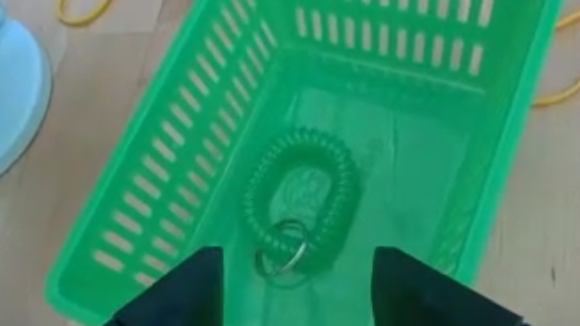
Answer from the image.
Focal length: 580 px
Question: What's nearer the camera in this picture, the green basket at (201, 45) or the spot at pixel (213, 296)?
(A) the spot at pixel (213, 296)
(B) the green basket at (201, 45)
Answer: A

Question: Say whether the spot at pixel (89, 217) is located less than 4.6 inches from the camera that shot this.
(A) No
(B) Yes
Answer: A

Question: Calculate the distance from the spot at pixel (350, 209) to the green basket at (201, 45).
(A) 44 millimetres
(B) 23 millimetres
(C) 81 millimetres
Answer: C

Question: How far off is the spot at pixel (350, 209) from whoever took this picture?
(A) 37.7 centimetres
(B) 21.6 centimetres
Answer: B

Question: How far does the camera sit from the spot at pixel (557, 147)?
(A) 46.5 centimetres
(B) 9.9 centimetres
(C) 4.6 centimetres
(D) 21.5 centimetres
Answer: D

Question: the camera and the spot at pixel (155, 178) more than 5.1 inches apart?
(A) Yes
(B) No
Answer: A

